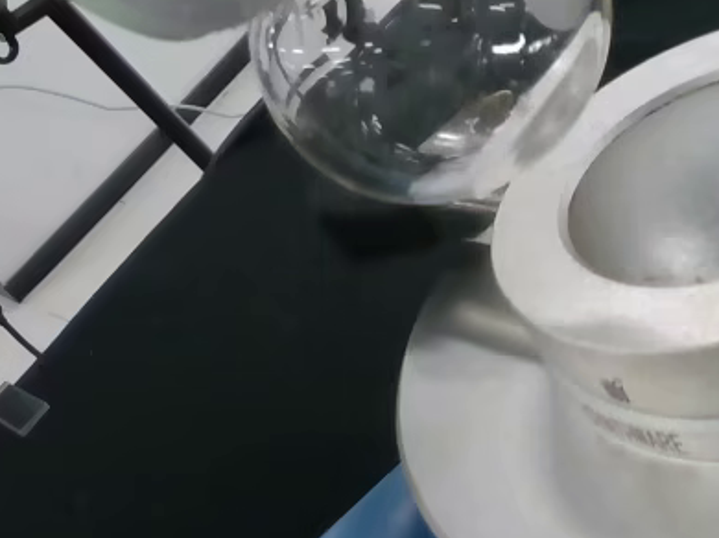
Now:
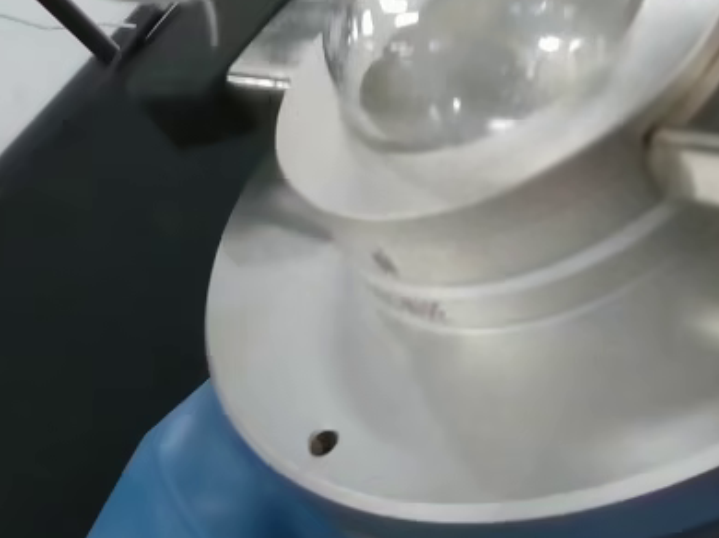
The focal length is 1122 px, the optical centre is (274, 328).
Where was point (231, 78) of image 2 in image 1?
[421, 195]
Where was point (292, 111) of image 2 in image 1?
[506, 232]
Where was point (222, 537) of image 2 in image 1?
out of view
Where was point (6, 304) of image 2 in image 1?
[118, 393]
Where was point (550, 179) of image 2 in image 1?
out of view
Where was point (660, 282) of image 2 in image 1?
out of view
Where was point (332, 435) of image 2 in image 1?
out of view
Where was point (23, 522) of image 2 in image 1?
out of view
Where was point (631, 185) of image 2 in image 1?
out of view
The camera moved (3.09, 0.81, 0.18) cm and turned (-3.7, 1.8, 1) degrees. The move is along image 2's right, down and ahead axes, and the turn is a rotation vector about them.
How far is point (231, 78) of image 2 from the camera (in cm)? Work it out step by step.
Same point in image 1: (421, 195)
Lens distortion: small
Corrected for the turn = (421, 195) rotated by (3.7, -1.8, -1) degrees = (384, 119)
Disparity in x = 384 - 231 = 153 px
Pixels from centre = 384 - 274 = 110 px
Depth = (focal length * move right - pixels from centre * move ahead) / disparity = (1122 * 3.09 - 110 * 0.18) / 153 = (3466.98 - 19.8) / 153 = 3447.18 / 153 = 22.5 cm
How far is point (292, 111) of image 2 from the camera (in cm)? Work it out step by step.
Same point in image 1: (506, 232)
Lens distortion: small
Corrected for the turn = (506, 232) rotated by (3.7, -1.8, -1) degrees = (469, 156)
Disparity in x = 469 - 292 = 177 px
Pixels from centre = 469 - 274 = 195 px
Depth = (focal length * move right - pixels from centre * move ahead) / disparity = (1122 * 3.09 - 195 * 0.18) / 177 = (3466.98 - 35.1) / 177 = 3431.88 / 177 = 19.4 cm
